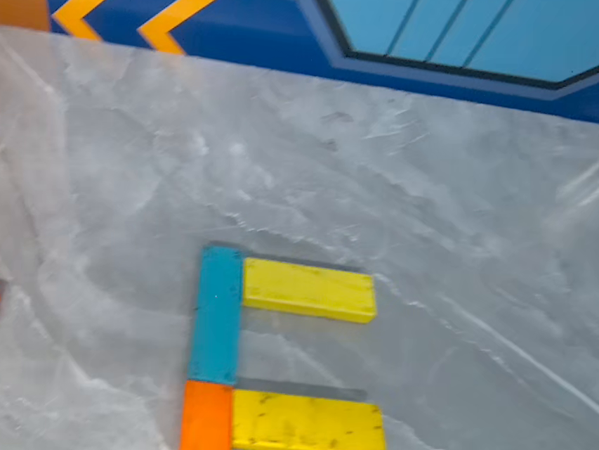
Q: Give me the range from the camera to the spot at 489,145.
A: 19.2 inches
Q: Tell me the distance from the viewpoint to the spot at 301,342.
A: 12.9 inches
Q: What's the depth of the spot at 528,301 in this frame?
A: 16.1 inches
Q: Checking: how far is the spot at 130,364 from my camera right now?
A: 11.0 inches
